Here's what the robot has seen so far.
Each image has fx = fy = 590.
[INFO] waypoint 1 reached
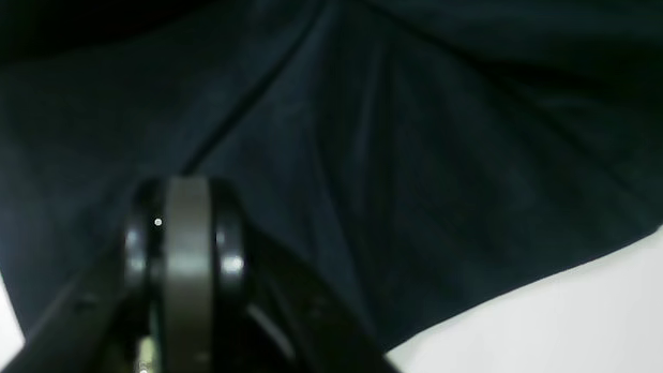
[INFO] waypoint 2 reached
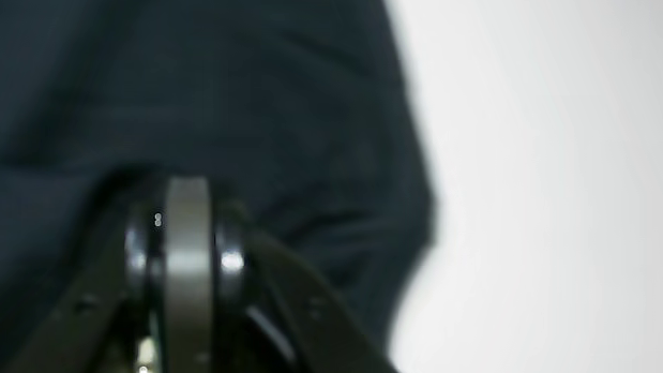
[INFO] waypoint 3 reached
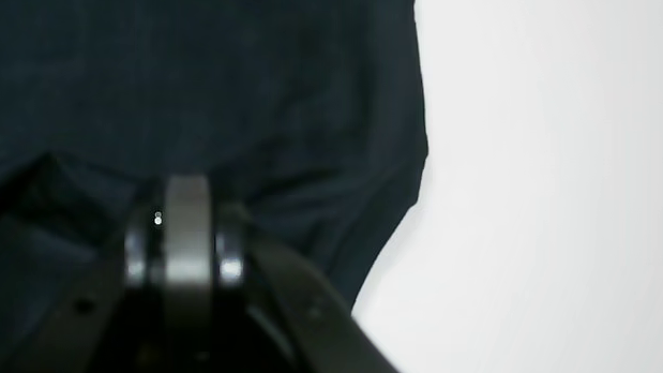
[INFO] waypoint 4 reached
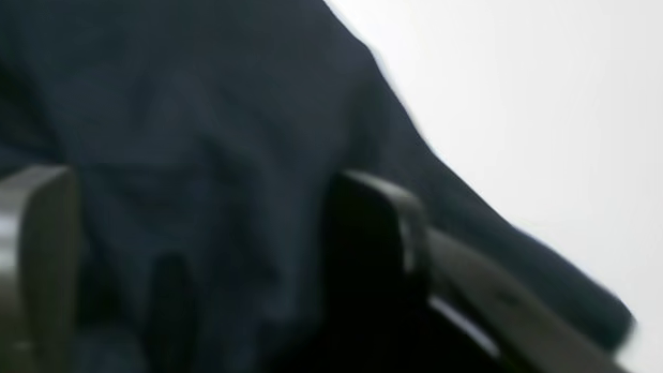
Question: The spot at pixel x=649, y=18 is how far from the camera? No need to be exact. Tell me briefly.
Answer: Close to 28 centimeters.

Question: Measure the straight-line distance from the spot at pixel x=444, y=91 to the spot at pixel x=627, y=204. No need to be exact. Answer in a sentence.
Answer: My estimate is 9 centimeters.

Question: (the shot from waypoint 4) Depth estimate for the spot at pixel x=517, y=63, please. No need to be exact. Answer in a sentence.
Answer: The camera is 27 centimeters from the spot at pixel x=517, y=63.

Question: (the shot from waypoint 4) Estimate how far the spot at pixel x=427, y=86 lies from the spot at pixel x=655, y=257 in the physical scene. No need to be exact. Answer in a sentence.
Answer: That's roughly 12 centimeters.

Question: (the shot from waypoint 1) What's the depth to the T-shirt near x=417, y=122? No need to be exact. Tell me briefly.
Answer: 26 centimeters or so.

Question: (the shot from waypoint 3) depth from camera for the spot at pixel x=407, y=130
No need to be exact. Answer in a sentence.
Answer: I'd estimate 28 centimeters.

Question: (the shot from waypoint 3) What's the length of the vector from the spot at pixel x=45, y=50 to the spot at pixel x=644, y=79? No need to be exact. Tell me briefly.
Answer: About 30 centimeters apart.

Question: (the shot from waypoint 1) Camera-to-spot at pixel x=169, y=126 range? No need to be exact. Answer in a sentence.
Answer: Its depth is about 21 centimeters.

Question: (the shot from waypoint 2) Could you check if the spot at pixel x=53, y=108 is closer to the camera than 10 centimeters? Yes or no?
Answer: No.

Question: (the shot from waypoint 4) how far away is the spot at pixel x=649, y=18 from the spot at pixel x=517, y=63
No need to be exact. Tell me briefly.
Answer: 5 centimeters

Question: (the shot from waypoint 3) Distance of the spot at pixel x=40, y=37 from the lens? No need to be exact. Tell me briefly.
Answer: 21 centimeters, roughly.

